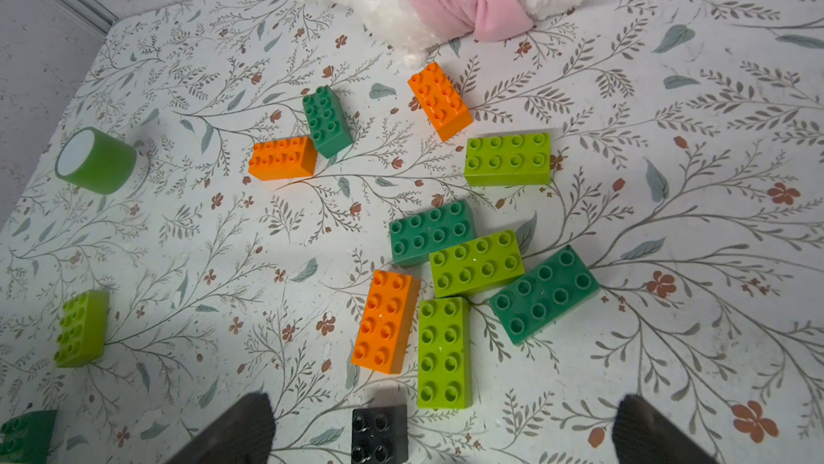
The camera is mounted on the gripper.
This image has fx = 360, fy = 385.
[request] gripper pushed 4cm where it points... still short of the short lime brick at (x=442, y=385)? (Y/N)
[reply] Y.
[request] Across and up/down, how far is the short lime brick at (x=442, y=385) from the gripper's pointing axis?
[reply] Left: 0.2cm, down: 10.6cm.
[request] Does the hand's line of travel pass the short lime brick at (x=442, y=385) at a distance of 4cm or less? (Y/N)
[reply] N.
